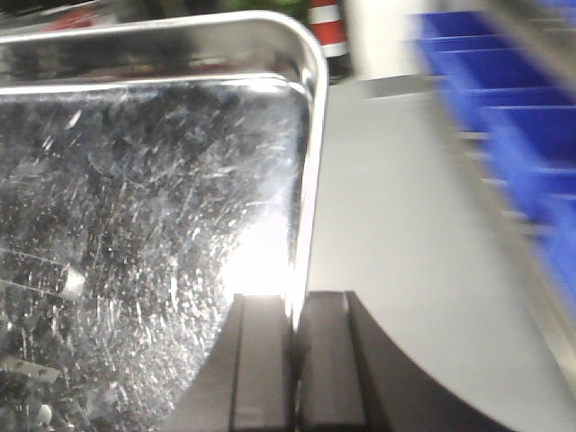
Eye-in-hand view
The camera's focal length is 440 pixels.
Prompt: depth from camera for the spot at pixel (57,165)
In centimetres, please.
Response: roughly 19.0 cm

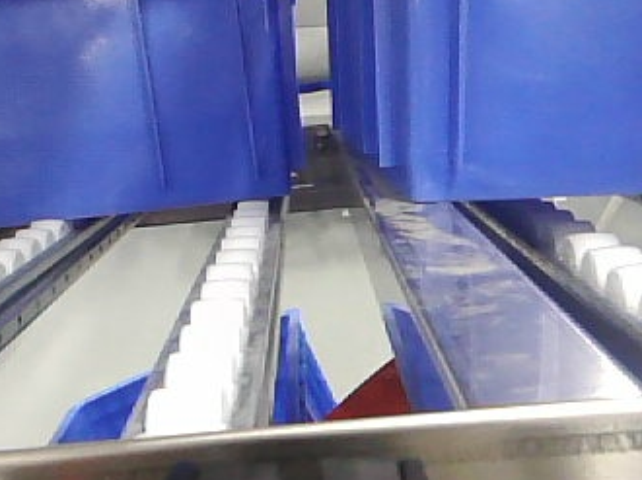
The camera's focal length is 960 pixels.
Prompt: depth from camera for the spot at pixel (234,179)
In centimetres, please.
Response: roughly 69.2 cm

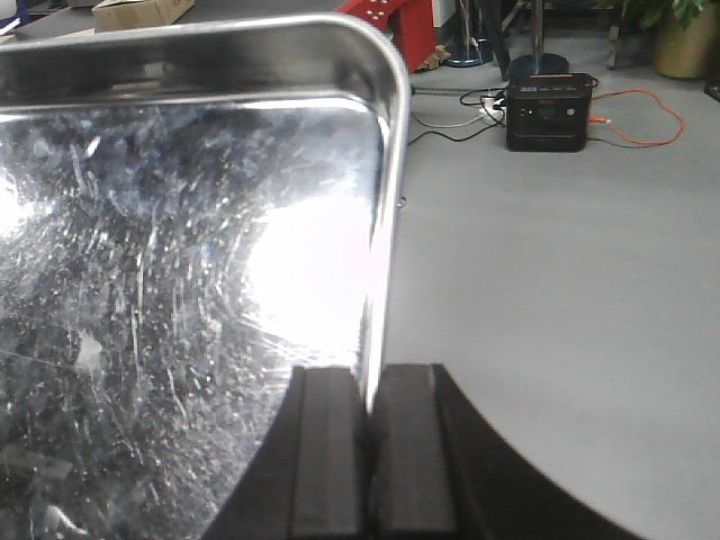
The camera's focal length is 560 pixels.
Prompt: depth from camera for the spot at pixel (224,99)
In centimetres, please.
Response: roughly 20.0 cm

